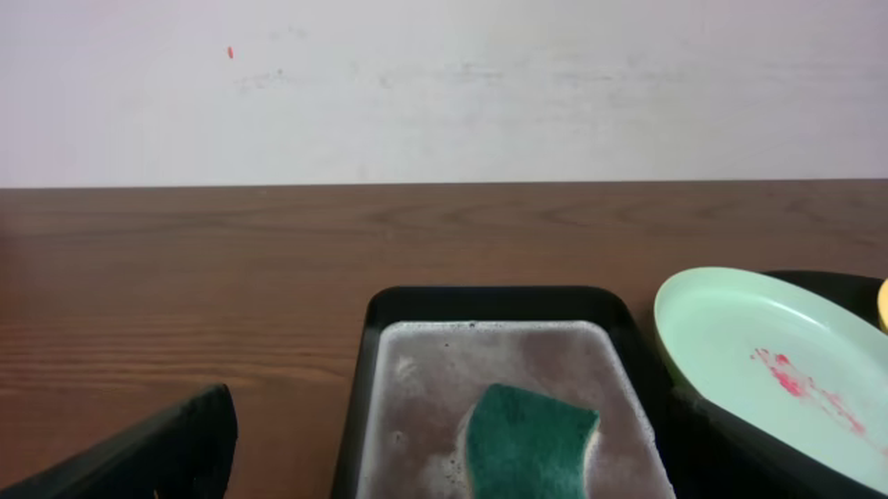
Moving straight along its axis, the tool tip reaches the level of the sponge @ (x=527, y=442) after 100 millimeters.
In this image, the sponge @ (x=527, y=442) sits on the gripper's right.
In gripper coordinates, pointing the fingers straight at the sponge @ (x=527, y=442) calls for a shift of 44 millimeters right and 126 millimeters down.
